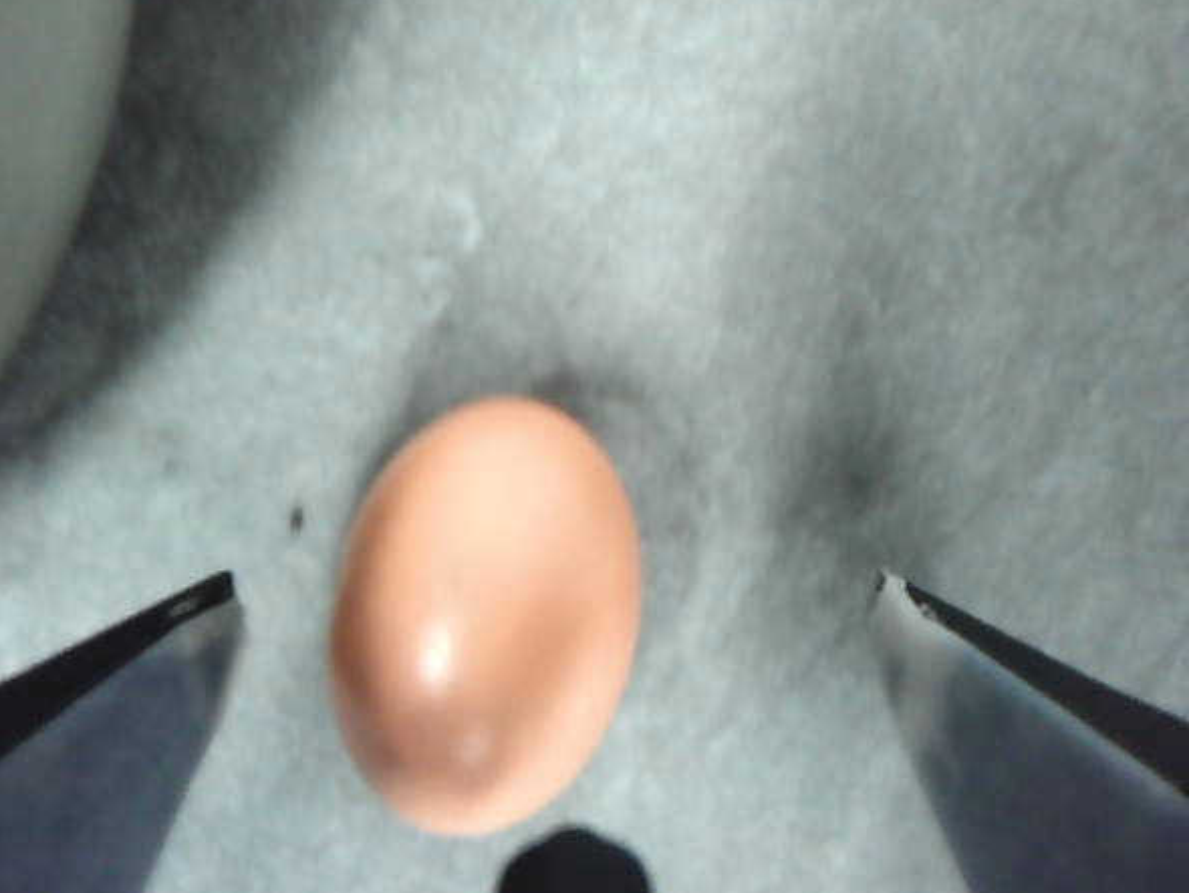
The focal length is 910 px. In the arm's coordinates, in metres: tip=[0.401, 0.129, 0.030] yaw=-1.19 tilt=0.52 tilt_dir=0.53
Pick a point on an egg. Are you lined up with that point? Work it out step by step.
Egg: at (484, 633)
Going straight down, the gripper lands at: (559, 595)
Gap right in the image ~ -0.009 m
Gap up in the image ~ -0.005 m
Image right, in the arm's axes = (cos(yaw), sin(yaw)) = (cos(-1.19), sin(-1.19)) = (0.372, -0.928)
Image up, in the arm's axes = (-sin(yaw), cos(yaw)) = (0.928, 0.372)
Move = gap right * image right + gap up * image up = -0.009 * (0.372, -0.928) + (-0.005) * (0.928, 0.372) = (-0.008, 0.006) m
New position = tip + move = (0.401, 0.129) + (-0.008, 0.006) = (0.393, 0.135) m
Distance to move = sqrt((-0.008)**2 + 0.006**2) = 0.010 m
Lined up (within 0.02 m)? 0.010 < 0.02, so yes
